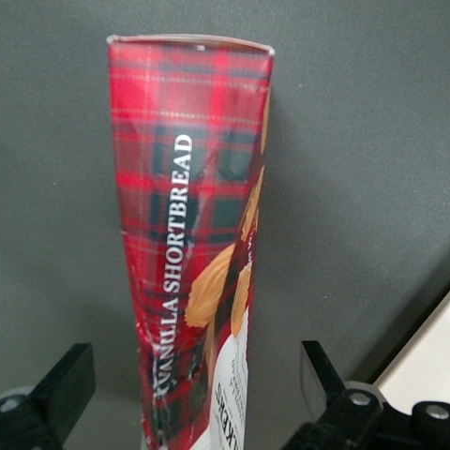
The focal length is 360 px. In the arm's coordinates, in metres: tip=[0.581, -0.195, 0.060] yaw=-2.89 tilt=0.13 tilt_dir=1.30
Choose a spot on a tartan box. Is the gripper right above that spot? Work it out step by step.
Tartan box: pixel (190, 235)
Where the gripper would land: (194, 346)
Error right in the picture: about 0.008 m
Error up in the picture: about 0.068 m
Picture right, in the arm's axes = (cos(yaw), sin(yaw)) = (cos(-2.89), sin(-2.89)) = (-0.969, -0.249)
Picture up, in the arm's axes = (-sin(yaw), cos(yaw)) = (0.249, -0.969)
Move = error right * picture right + error up * picture up = 0.008 * (-0.969, -0.249) + 0.068 * (0.249, -0.969) = (0.009, -0.068) m
Goal = tip + move = (0.581, -0.195) + (0.009, -0.068) = (0.590, -0.263) m
Length of the move = sqrt(0.009^2 + (-0.068)^2) = 0.069 m
Lined up (within 0.02 m)? 0.069 >= 0.02, so no
